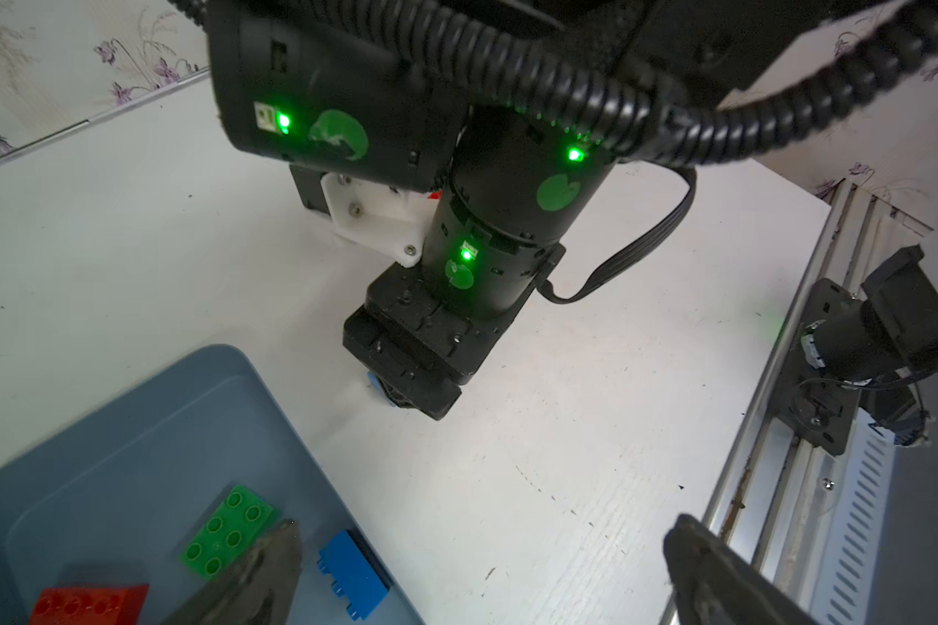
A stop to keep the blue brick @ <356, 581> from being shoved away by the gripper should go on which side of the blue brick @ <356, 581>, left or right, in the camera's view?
Left.
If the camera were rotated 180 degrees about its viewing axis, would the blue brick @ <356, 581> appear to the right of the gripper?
Yes.
